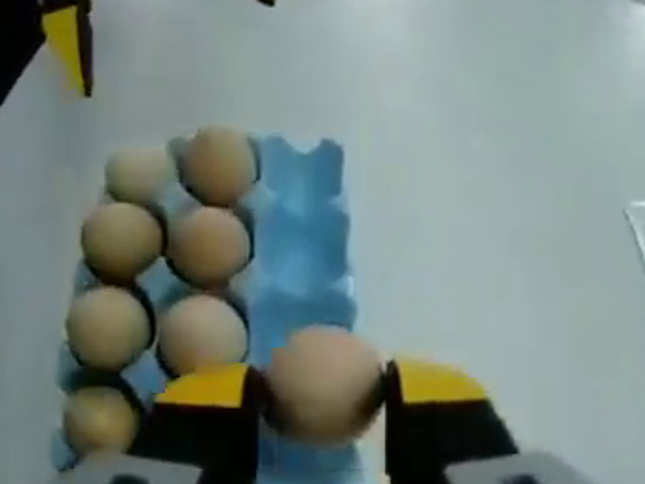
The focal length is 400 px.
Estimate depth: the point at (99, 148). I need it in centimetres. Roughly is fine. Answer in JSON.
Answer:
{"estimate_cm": 26}
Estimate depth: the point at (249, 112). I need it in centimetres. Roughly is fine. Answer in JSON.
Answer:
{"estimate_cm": 28}
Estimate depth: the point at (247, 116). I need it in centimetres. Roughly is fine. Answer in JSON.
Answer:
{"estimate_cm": 28}
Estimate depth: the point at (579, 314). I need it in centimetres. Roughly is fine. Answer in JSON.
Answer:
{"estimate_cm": 21}
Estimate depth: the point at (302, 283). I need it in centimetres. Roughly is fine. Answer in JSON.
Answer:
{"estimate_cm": 20}
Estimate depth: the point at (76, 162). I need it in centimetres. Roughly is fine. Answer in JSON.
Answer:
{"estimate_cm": 26}
